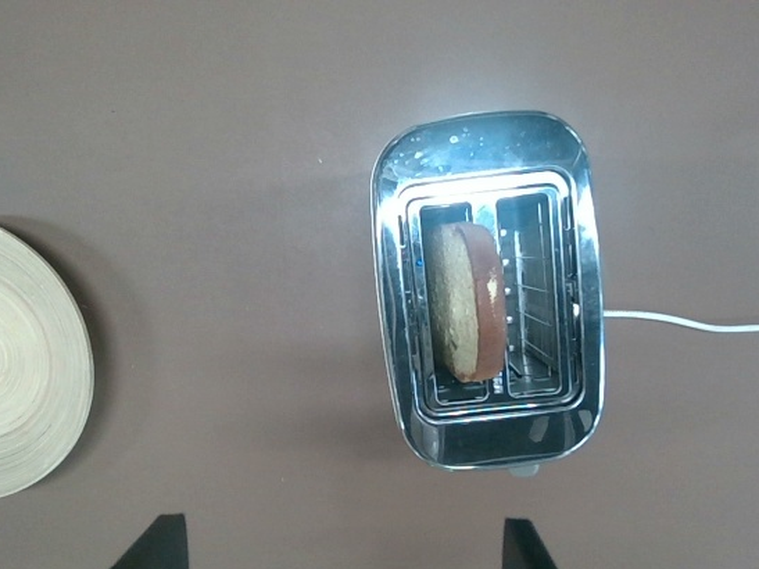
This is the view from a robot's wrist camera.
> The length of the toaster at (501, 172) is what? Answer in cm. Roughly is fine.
25 cm.
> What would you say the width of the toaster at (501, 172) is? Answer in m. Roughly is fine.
0.15 m.
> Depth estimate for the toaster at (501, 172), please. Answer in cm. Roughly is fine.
36 cm.
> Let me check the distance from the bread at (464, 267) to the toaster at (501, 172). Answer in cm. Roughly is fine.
8 cm.
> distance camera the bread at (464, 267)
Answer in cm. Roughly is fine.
33 cm.
